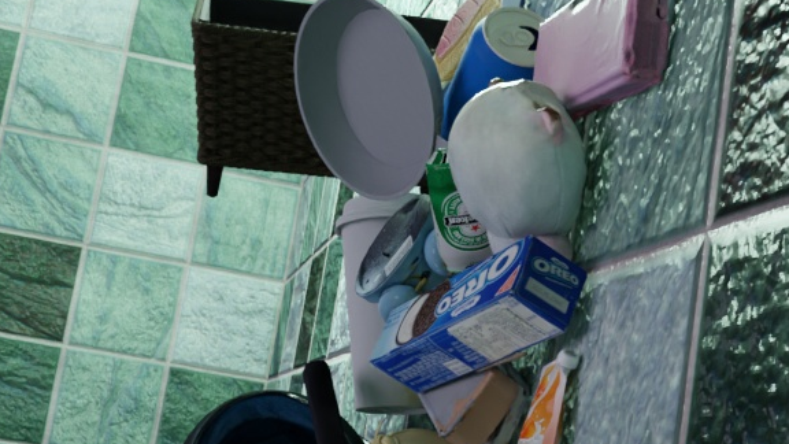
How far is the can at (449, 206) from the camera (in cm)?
105.3
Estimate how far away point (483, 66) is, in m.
1.103
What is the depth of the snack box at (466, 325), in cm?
98.7
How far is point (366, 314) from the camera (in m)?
1.271
